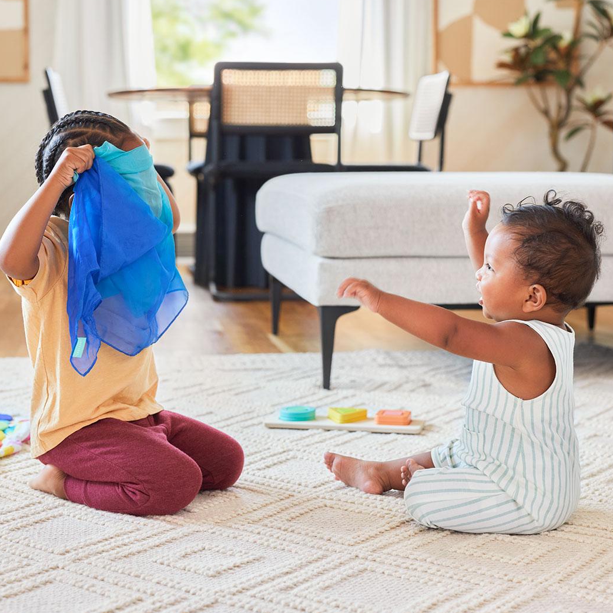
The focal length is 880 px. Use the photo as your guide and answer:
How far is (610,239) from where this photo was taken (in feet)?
6.44

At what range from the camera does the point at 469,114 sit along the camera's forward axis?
471cm

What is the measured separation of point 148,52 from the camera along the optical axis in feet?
14.1

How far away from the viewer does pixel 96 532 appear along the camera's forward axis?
1124 millimetres

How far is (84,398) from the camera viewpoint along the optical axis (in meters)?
1.22

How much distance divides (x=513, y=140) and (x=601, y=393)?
3.06 meters

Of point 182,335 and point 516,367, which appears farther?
point 182,335

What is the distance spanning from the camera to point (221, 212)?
3434 mm

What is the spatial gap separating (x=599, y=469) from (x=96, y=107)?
342cm

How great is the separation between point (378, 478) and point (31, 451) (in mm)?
503

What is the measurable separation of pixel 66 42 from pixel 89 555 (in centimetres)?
365

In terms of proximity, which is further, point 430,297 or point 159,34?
point 159,34

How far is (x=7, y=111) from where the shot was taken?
4301 mm

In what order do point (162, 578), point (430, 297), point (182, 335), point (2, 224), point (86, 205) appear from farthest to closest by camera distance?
point (2, 224) > point (182, 335) > point (430, 297) > point (86, 205) > point (162, 578)

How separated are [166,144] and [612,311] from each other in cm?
244

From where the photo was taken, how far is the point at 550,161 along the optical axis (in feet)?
15.7

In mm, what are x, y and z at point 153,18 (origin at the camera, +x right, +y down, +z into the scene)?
(-813, -1525, 4662)

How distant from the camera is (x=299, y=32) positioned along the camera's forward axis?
4.71 m

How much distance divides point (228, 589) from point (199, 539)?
16cm

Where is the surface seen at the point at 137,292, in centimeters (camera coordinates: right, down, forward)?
(-23, -2, 122)

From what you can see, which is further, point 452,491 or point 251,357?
point 251,357

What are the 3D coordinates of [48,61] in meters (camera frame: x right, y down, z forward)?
(-1.26, -1.20, 4.29)

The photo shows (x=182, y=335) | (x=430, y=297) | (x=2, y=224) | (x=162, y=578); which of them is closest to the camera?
(x=162, y=578)
